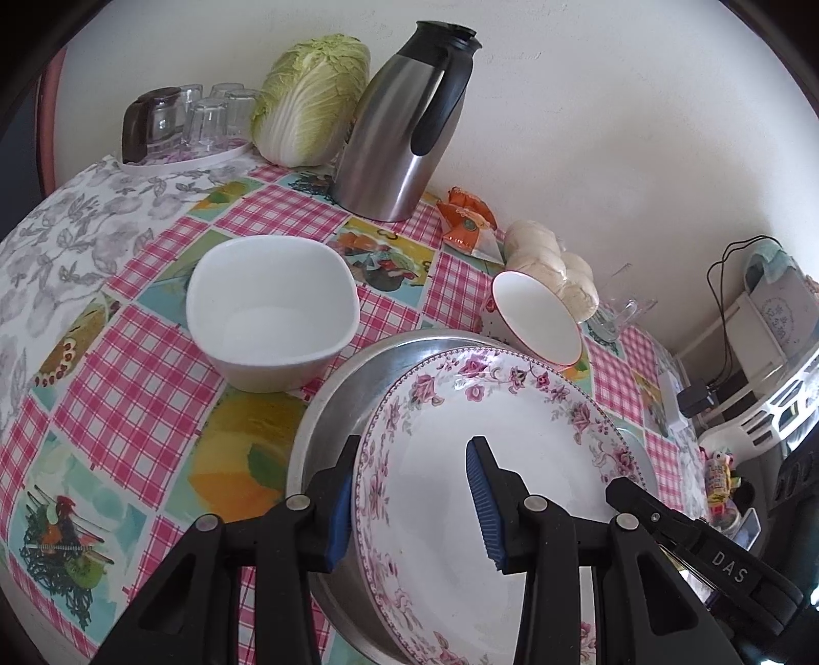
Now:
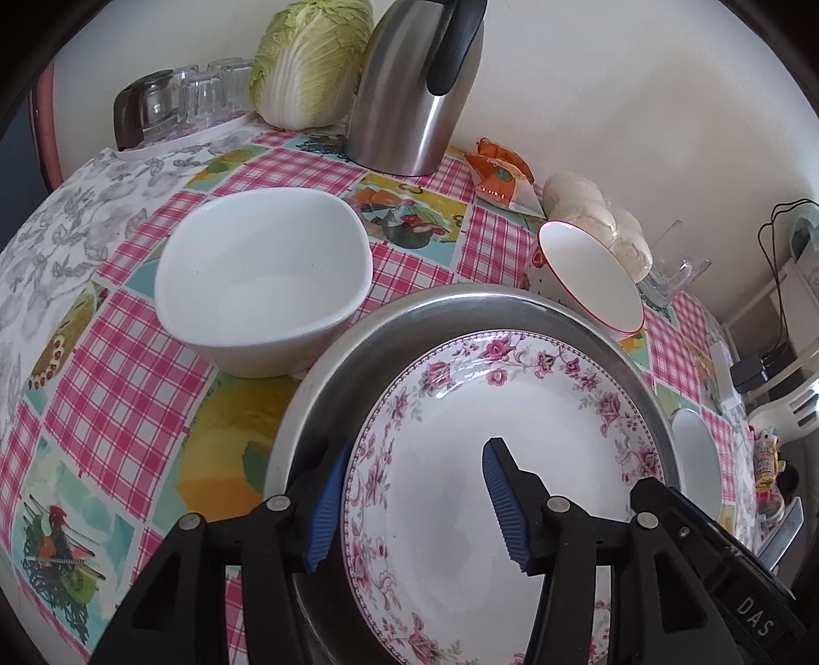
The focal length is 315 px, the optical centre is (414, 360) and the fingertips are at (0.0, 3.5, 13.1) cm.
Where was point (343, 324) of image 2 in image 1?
[335, 356]
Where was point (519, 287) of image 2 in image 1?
[473, 329]
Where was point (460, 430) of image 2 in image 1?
[445, 443]
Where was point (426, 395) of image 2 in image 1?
[414, 408]
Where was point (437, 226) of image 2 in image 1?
[408, 271]
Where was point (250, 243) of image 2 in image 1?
[257, 280]
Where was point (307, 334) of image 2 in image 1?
[307, 362]
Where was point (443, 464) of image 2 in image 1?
[432, 477]
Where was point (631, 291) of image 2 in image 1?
[572, 331]
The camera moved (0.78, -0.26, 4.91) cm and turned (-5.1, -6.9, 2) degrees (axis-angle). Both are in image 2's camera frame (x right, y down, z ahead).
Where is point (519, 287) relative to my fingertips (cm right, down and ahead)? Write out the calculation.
In image 1: (473, 329)
Lens distortion: small
Corrected for the turn = (473, 329) rotated by (5.1, 6.9, -2) degrees = (513, 296)
Shift in y = 296 - 287 = 9 px, too small to triangulate
Estimated depth: about 24.3 cm
Right of the camera: about 8.6 cm
Down from the camera: about -6.0 cm
Offset = (right, down, depth) - fingertips = (8.6, -6.0, 24.3) - (0.0, 3.5, 13.1) = (8.6, -9.5, 11.2) cm
If I closed now, would that point be between the fingertips? no
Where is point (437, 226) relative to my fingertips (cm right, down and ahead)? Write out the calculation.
In image 1: (408, 271)
Lens distortion: too large to triangulate
Estimated depth: about 27.4 cm
Right of the camera: about 2.1 cm
Down from the camera: about -12.4 cm
Offset = (right, down, depth) - fingertips = (2.1, -12.4, 27.4) - (0.0, 3.5, 13.1) = (2.1, -15.9, 14.3) cm
If I closed now, would that point be between the fingertips? no
